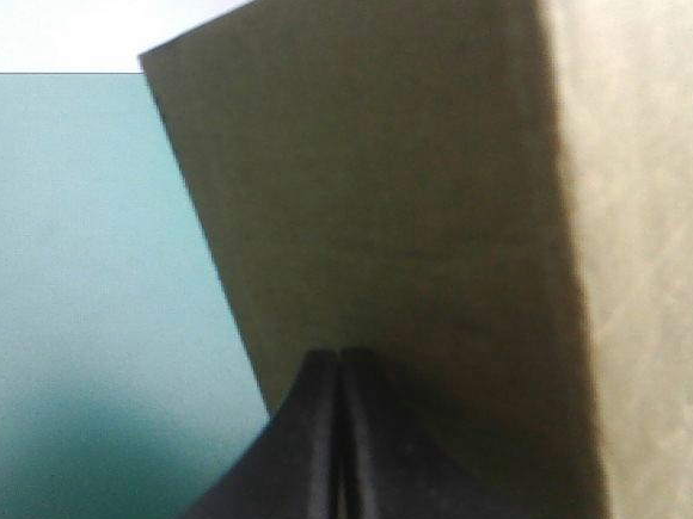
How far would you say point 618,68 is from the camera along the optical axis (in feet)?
0.252

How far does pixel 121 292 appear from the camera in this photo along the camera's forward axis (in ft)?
1.532

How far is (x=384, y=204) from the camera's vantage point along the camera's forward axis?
3.88 inches

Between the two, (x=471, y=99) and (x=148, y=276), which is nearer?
(x=471, y=99)

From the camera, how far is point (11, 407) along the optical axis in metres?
0.368

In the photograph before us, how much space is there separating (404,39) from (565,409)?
58mm

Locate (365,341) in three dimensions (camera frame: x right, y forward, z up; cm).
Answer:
(0.4, 11.9, -1.7)

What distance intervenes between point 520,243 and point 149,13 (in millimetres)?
746

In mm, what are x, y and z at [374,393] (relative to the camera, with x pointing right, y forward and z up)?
(5, 97, -22)

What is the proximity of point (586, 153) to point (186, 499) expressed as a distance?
15.75 inches

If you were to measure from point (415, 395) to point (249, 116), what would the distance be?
6.4 cm

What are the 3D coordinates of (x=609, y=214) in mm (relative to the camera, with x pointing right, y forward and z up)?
(35, 80, 6)

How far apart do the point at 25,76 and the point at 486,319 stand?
572 mm

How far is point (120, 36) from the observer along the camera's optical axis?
66.4cm

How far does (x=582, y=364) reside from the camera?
8.4 centimetres

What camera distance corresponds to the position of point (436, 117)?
83 millimetres

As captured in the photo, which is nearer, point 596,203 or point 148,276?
point 596,203

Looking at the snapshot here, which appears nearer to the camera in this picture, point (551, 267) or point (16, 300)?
point (551, 267)

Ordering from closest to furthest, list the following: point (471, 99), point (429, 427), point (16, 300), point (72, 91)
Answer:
1. point (471, 99)
2. point (429, 427)
3. point (16, 300)
4. point (72, 91)

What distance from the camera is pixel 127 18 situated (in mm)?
680

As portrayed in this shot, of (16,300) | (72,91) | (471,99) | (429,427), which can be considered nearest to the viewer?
(471,99)

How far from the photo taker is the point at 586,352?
0.083 metres
